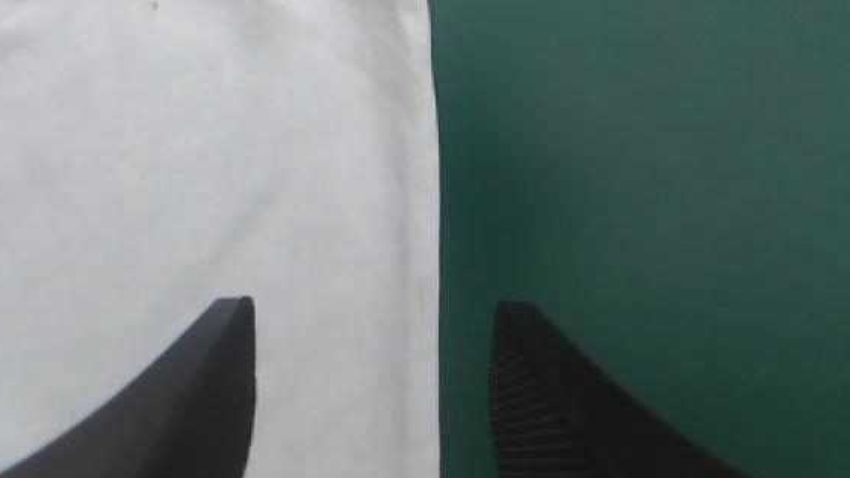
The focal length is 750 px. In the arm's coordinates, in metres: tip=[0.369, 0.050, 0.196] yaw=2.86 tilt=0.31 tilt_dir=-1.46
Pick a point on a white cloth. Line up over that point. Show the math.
White cloth: at (159, 86)
Spot straight below the gripper: (411, 235)
Error right in the picture ~ -0.081 m
Error up in the picture ~ 0.045 m
Picture right, in the arm's axes = (cos(yaw), sin(yaw)) = (cos(2.86), sin(2.86)) = (-0.961, 0.278)
Picture up, in the arm's axes = (-sin(yaw), cos(yaw)) = (-0.278, -0.961)
Move = error right * picture right + error up * picture up = -0.081 * (-0.961, 0.278) + 0.045 * (-0.278, -0.961) = (0.065, -0.066) m
New position = tip + move = (0.369, 0.050) + (0.065, -0.066) = (0.434, -0.016) m
Length of the move = sqrt(0.065**2 + (-0.066)**2) = 0.093 m
Lined up before moving (within 0.02 m)? 0.093 >= 0.02, so no
